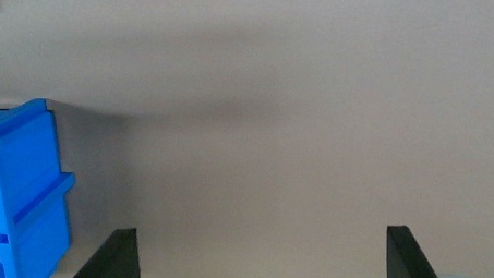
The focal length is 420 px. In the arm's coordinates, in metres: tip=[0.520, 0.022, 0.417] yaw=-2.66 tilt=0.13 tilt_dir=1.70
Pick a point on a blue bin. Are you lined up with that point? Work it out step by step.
Blue bin: at (2, 183)
Where the gripper would land: (292, 52)
Gap right in the picture ≈ -0.323 m
Gap up in the picture ≈ -0.120 m
Picture right, in the arm's axes = (cos(yaw), sin(yaw)) = (cos(-2.66), sin(-2.66)) = (-0.886, -0.463)
Picture up, in the arm's axes = (-sin(yaw), cos(yaw)) = (0.463, -0.886)
Move = gap right * picture right + gap up * picture up = -0.323 * (-0.886, -0.463) + (-0.120) * (0.463, -0.886) = (0.231, 0.256) m
Goal = tip + move = (0.520, 0.022) + (0.231, 0.256) = (0.751, 0.278) m
Distance to move = sqrt(0.231^2 + 0.256^2) = 0.345 m
Lined up (within 0.02 m)? 0.345 >= 0.02, so no
